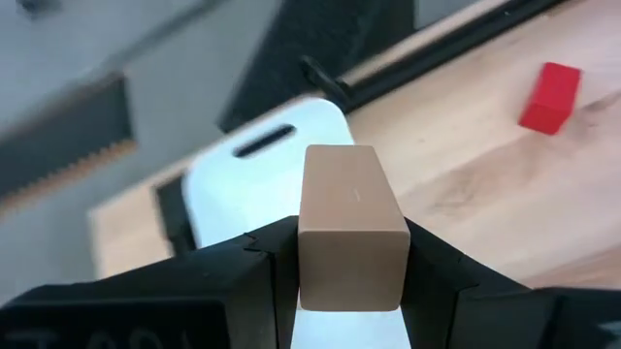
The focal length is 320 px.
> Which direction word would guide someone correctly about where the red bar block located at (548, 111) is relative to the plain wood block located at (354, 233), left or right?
right
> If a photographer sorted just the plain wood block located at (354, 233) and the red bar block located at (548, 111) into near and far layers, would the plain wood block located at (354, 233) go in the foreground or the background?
the foreground
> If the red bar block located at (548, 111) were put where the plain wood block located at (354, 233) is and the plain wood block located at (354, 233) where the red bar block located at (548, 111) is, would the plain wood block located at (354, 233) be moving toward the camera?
no
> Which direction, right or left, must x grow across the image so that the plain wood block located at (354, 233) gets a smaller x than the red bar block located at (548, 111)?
right
